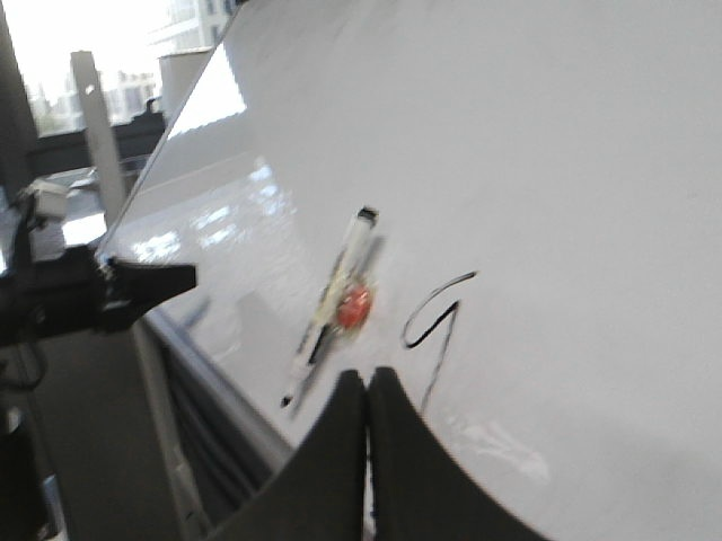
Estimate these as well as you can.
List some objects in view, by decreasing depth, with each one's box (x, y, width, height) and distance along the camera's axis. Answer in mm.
white marker: [281, 206, 97, 201], 367 mm
red ball: [336, 284, 36, 45], 366 mm

